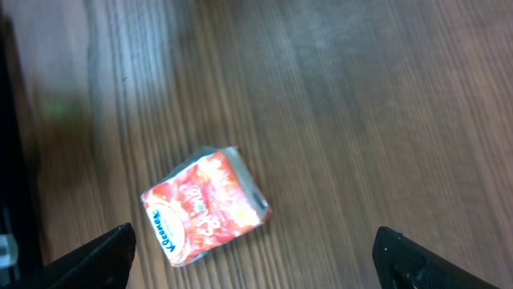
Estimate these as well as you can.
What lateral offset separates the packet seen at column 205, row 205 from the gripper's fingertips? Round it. 3 cm to the left
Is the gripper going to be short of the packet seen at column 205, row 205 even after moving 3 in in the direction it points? No
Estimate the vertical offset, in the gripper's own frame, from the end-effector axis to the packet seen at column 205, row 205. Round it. 3 cm down
